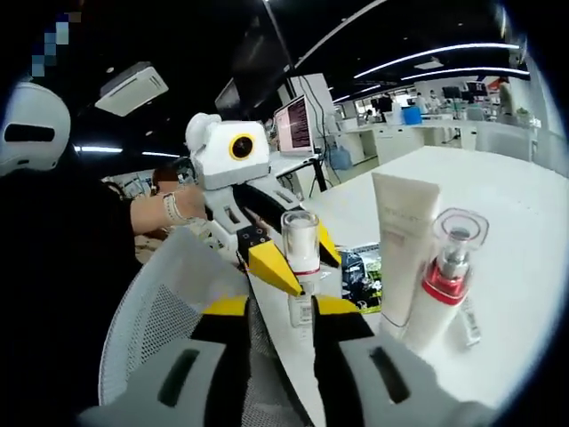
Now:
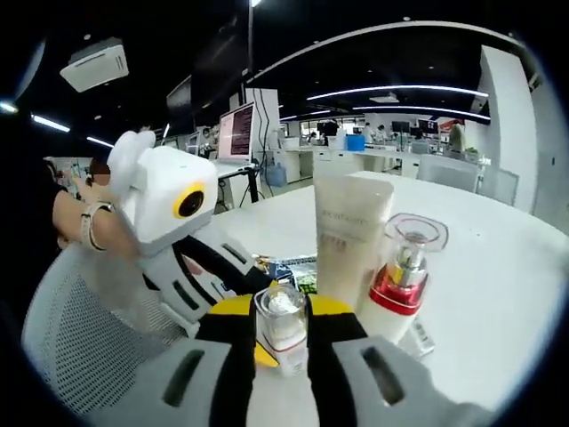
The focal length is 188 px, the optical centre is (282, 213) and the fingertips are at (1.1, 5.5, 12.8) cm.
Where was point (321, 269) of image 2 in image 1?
[384, 260]
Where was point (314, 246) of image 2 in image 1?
[378, 237]
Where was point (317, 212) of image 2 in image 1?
[378, 207]
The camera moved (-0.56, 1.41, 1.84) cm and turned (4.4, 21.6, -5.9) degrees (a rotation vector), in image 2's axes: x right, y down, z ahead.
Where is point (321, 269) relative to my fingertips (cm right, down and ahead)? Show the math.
Same point in image 1: (384, 260)
Lens distortion: too large to triangulate
Depth ~ 14.0 cm
Right of the camera ~ 3.0 cm
Down from the camera ~ 4.3 cm
Offset = (right, down, depth) - fingertips = (3.0, 4.3, 14.0) - (1.1, 5.5, 12.8) = (1.9, -1.2, 1.2) cm
Between the fingers? maybe
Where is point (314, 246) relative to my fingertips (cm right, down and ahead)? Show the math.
Same point in image 1: (378, 237)
Lens distortion: too large to triangulate
Depth ~ 37.7 cm
Right of the camera ~ 6.4 cm
Down from the camera ~ 6.8 cm
Offset = (right, down, depth) - fingertips = (6.4, 6.8, 37.7) - (1.1, 5.5, 12.8) = (5.3, 1.3, 24.9) cm
Between the fingers? no
